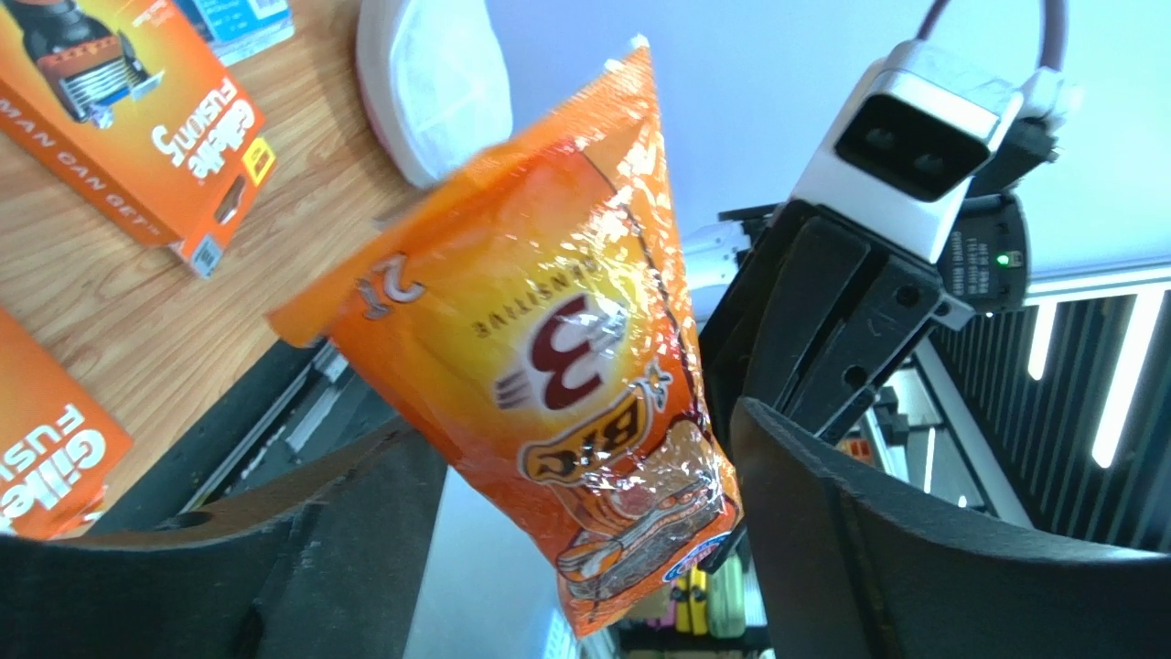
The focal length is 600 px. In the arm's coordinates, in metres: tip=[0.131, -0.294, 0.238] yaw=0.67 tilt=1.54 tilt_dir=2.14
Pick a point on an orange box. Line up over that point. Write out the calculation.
Orange box: pixel (128, 108)
Where the gripper would land: (15, 485)
Gap right in the picture ~ -0.037 m (measured parallel to the ground, though from here the point appears right of the landing spot)
Gap up in the picture ~ 0.156 m
Picture right, in the arm's axes = (cos(yaw), sin(yaw)) = (cos(0.67), sin(0.67)) = (0.784, 0.621)
Picture up, in the arm's axes = (-sin(yaw), cos(yaw)) = (-0.621, 0.784)
Move = gap right * picture right + gap up * picture up = -0.037 * (0.784, 0.621) + 0.156 * (-0.621, 0.784) = (-0.126, 0.099) m
New position = tip + move = (0.131, -0.294) + (-0.126, 0.099) = (0.005, -0.195) m
Length of the move = sqrt((-0.126)**2 + 0.099**2) = 0.160 m
Lined up before moving (within 0.02 m)? 0.160 >= 0.02, so no
